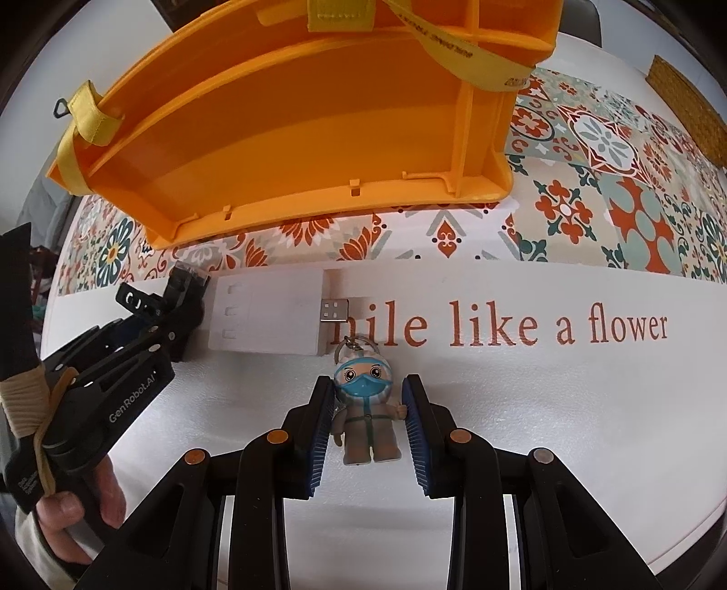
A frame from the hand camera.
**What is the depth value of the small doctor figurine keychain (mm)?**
107 millimetres

